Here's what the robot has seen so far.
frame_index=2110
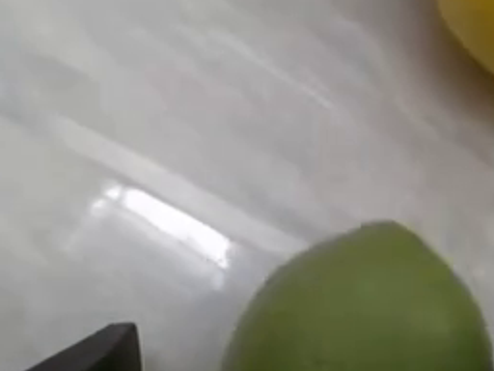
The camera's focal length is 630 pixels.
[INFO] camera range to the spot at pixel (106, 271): 14.5 cm
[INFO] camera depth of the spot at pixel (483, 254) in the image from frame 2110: 14.8 cm
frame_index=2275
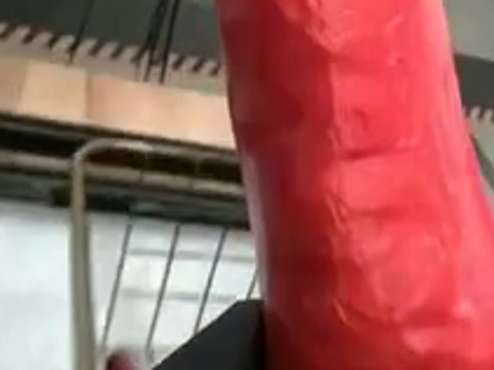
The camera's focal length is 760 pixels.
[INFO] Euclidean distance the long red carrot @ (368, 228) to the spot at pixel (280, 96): 2.0 cm
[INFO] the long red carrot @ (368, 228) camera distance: 9.1 cm
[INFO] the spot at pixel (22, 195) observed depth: 51.4 cm
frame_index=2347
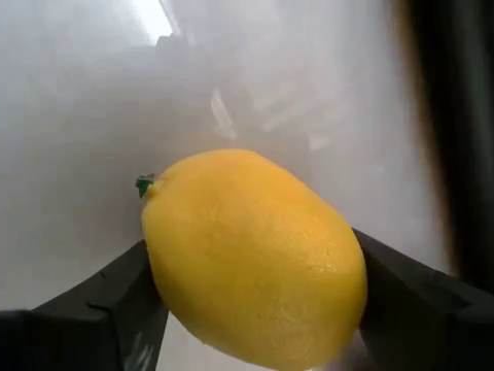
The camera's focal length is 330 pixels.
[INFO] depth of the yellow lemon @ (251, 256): 7.3 cm
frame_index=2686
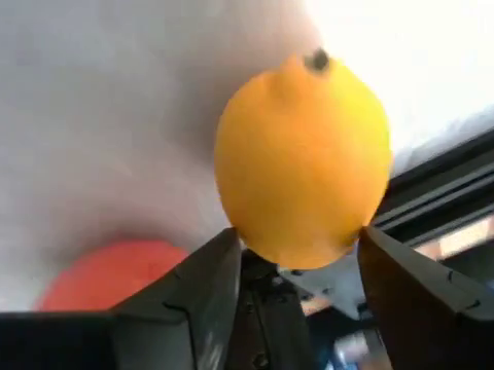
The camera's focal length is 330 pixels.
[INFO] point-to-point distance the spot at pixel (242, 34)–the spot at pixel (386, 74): 6.3 cm
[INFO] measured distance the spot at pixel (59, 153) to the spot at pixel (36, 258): 7.8 cm
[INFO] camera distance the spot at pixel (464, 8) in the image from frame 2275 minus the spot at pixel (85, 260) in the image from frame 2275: 368.6 cm
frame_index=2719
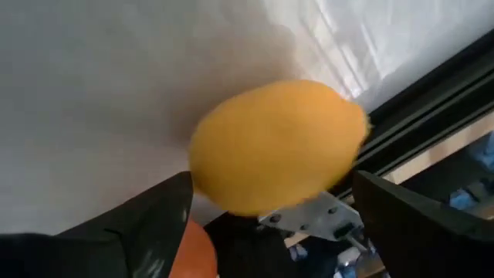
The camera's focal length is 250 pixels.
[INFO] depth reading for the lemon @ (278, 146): 10.0 cm
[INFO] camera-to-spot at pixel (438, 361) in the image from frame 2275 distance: 8.7 cm
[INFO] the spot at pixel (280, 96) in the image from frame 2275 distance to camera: 9.7 cm
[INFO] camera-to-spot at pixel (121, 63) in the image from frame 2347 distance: 10.8 cm
